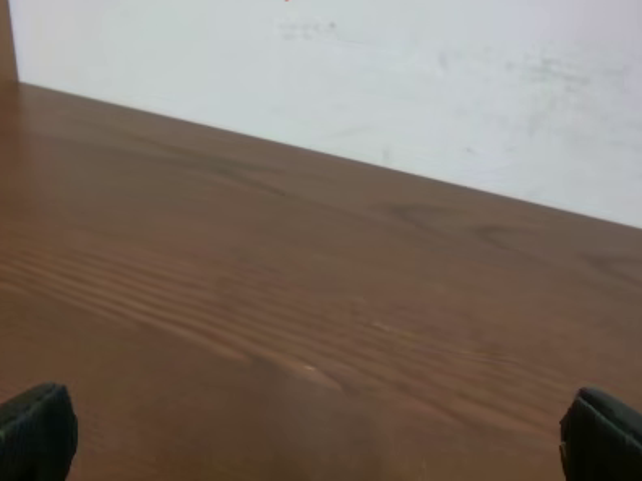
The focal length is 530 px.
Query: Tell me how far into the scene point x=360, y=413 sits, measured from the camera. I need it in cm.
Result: 31 cm
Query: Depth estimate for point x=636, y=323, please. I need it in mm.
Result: 432 mm
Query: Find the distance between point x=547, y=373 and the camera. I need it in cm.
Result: 37 cm
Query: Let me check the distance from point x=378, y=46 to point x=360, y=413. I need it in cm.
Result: 40 cm
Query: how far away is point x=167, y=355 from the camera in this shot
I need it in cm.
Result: 33 cm
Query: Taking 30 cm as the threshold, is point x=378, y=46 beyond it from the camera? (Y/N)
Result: Y
